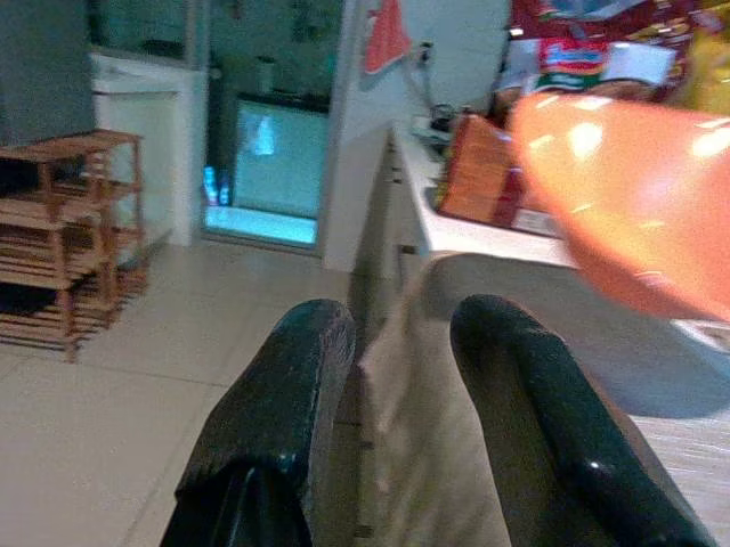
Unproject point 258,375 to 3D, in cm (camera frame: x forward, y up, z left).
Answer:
(6.7, -1.5, 1.6)

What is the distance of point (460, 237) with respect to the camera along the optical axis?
1.672ft

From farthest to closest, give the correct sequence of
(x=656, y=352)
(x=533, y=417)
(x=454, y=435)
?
(x=656, y=352) → (x=454, y=435) → (x=533, y=417)

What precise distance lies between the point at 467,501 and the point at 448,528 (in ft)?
0.057

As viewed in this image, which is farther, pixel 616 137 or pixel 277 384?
pixel 616 137

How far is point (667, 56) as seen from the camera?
476mm

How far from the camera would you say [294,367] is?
0.068m

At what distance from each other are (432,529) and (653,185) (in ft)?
0.716

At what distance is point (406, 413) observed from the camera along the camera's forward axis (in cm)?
33.2

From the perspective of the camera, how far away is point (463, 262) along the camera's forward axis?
42.5 cm

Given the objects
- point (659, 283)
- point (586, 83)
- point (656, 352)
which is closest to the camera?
point (659, 283)

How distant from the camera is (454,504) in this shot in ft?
0.685

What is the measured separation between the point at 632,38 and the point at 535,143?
0.329 metres

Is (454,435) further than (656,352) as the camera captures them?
No

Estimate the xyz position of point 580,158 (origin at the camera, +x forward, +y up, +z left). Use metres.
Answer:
(0.260, 0.064, -0.116)

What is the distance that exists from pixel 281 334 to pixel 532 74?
1.701ft

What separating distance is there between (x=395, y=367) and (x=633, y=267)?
0.245 metres

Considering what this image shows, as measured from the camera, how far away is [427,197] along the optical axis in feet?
2.137

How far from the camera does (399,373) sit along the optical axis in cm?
38.6

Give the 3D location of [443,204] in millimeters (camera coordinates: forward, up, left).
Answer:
(570, 84, -88)

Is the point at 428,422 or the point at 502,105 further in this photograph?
the point at 502,105

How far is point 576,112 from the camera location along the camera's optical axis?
0.273 metres

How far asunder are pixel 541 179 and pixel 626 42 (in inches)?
13.75
